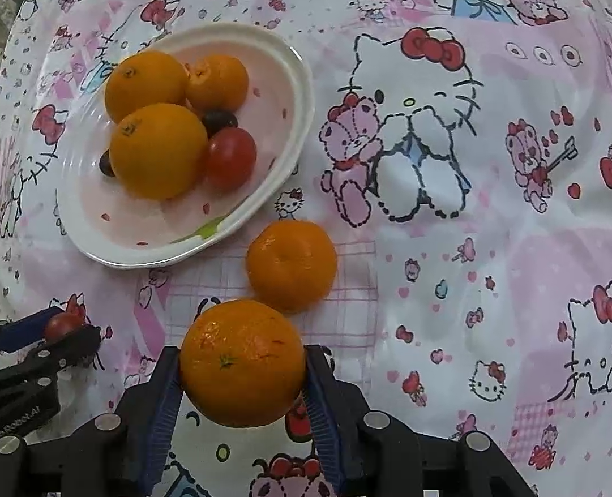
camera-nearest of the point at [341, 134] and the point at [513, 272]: point at [513, 272]
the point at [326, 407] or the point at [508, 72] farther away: point at [508, 72]
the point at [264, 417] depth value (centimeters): 9.8
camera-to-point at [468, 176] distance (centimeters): 16.6
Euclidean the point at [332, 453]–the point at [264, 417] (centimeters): 3.4
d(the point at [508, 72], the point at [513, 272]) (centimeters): 11.7
